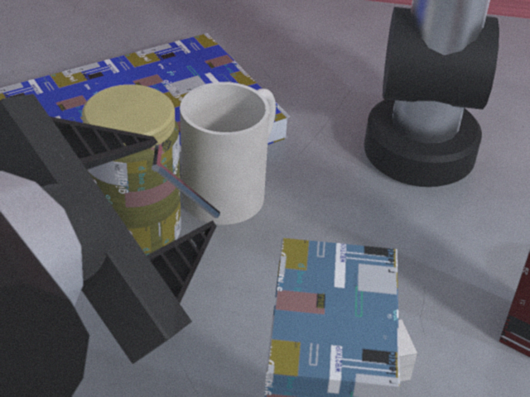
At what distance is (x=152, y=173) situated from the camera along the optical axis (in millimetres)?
651

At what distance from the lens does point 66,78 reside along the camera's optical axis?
0.844 meters

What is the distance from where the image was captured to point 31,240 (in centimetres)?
37.6

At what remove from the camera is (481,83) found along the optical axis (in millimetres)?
725

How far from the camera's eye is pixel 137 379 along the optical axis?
0.624 metres

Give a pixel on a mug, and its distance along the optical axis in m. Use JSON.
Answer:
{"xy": [225, 155], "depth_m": 0.695}

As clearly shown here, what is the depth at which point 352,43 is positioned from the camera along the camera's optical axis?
961 millimetres

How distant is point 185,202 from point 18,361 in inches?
16.79

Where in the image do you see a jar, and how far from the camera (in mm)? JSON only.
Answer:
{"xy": [133, 173], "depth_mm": 645}

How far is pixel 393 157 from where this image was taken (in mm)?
777

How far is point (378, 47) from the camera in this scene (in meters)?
0.957

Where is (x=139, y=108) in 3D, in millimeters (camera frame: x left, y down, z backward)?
(90, -64, -652)

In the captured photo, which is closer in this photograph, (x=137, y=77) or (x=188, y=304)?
(x=188, y=304)

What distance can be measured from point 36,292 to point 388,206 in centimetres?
49.1

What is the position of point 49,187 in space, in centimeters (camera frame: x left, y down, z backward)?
(10.6, -0.6, -44.8)

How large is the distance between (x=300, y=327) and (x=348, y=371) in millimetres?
34

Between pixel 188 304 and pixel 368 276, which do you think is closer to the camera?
pixel 368 276

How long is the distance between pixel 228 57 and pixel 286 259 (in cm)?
44.1

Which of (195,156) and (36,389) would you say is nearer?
(36,389)
